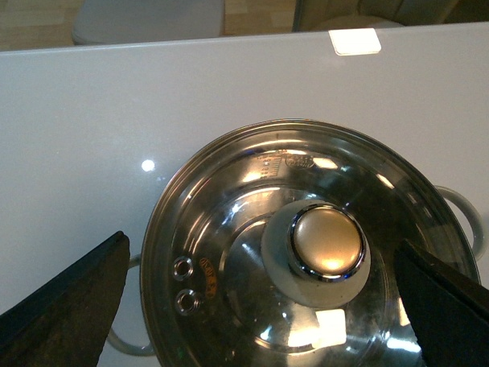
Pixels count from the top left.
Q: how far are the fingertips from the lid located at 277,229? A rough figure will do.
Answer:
Distance from the claw tips to the lid located at 277,229 is estimated at 10 centimeters.
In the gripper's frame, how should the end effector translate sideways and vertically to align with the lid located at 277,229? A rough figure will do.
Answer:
The sideways and vertical offset from the gripper's axis to the lid located at 277,229 is 2 centimeters to the right and 6 centimeters down.
